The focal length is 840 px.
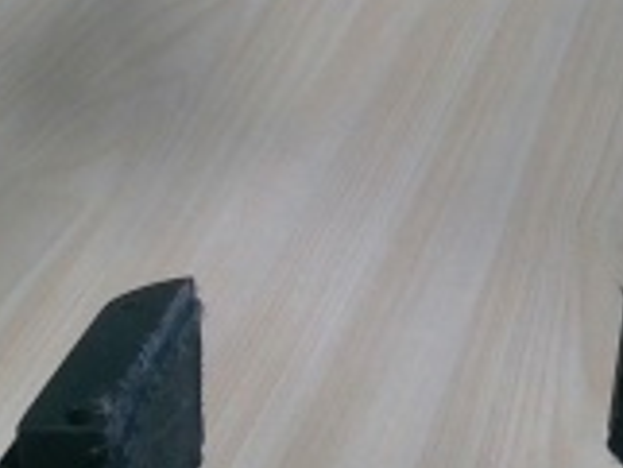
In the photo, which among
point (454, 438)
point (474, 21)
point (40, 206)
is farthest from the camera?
point (474, 21)

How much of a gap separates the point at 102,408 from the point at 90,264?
0.584 ft

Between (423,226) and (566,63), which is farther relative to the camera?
(566,63)

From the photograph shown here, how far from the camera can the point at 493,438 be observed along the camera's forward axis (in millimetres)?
198

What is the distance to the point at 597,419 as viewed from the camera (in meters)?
0.200

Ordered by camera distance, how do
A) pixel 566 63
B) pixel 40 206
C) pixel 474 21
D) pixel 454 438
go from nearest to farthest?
1. pixel 454 438
2. pixel 40 206
3. pixel 566 63
4. pixel 474 21

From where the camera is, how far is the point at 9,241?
25.4cm

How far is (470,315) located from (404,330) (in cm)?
1.9

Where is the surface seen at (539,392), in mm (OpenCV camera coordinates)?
(57, 40, 206)

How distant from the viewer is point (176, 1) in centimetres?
34.7

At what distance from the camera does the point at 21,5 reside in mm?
351

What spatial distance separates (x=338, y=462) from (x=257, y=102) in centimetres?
14.4

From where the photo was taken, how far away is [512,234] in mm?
246

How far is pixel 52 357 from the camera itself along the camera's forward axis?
22.3 cm

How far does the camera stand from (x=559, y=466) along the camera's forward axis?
0.192 meters

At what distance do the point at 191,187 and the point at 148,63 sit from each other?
0.073m

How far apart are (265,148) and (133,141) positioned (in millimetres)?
45

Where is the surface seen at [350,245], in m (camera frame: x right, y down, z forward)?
(0.011, 0.004, 0.246)

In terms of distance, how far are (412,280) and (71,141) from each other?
12.8 cm

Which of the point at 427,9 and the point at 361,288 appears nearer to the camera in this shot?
the point at 361,288

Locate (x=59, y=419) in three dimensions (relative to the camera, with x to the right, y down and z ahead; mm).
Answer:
(-22, 16, 72)

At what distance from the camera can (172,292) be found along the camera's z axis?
0.100m

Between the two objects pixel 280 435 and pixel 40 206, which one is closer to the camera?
pixel 280 435
